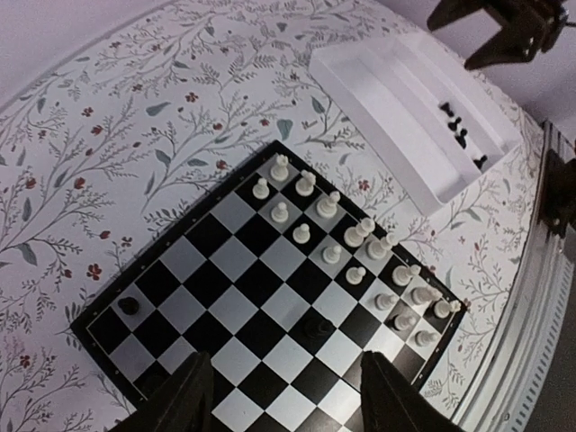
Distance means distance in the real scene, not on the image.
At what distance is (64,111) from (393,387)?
1.478ft

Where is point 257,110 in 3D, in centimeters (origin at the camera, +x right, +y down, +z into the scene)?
(-3.4, -12.4, 36.1)

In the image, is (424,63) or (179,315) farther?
(424,63)

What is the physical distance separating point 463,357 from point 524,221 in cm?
23.4

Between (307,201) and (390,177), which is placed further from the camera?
(390,177)

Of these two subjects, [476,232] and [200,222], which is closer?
[200,222]

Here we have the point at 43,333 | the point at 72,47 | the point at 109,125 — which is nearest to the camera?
the point at 43,333

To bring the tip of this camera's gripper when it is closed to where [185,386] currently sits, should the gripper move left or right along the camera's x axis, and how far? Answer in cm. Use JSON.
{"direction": "left", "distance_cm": 2.7}

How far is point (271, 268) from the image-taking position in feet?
0.883

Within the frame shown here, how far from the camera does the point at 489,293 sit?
30.8cm

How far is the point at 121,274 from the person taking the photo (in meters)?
0.245

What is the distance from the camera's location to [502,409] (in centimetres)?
24.9

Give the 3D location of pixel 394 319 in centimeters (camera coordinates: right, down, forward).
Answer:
(10.2, 10.1, 26.3)

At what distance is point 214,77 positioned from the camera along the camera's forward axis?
1.229ft

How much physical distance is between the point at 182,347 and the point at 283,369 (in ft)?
0.282

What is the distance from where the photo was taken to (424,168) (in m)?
0.362

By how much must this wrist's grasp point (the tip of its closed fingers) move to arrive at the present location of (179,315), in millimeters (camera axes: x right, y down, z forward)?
(-90, 36, 147)

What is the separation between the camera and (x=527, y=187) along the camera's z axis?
0.393m

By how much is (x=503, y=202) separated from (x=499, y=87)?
0.330 m

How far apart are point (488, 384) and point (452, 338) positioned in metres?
0.083

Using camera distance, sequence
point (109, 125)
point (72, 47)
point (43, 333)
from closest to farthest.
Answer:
point (43, 333)
point (109, 125)
point (72, 47)

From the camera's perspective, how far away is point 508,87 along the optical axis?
0.506m

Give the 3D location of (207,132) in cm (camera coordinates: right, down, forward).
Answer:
(-8.9, -9.1, 33.7)

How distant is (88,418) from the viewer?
19.8 centimetres

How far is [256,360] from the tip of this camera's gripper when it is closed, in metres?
0.160

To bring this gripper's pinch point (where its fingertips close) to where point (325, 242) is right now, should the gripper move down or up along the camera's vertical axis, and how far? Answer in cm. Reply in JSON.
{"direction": "up", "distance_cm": 2.3}

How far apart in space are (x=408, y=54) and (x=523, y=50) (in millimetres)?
277
